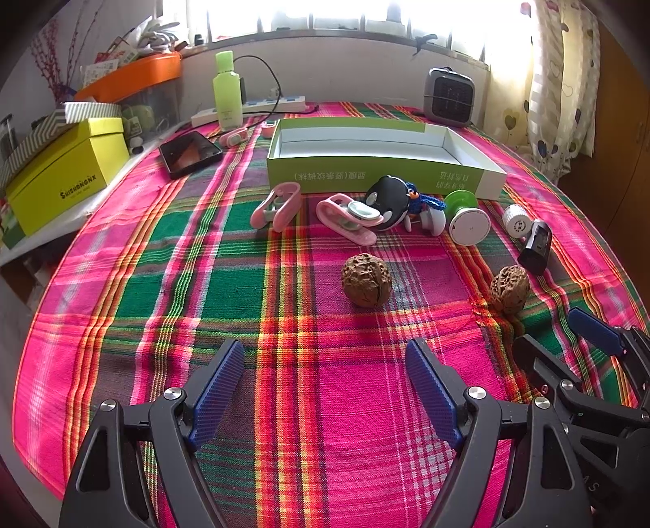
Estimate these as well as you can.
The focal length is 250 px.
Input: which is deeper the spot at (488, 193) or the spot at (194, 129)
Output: The spot at (194, 129).
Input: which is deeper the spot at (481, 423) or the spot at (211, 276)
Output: The spot at (211, 276).
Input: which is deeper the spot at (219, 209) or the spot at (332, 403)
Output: The spot at (219, 209).
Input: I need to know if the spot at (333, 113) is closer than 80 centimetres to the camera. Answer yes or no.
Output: Yes.
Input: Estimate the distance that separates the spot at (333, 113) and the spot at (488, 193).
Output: 35.4 centimetres.
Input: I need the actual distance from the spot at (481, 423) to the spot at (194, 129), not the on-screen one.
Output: 61.0 centimetres.
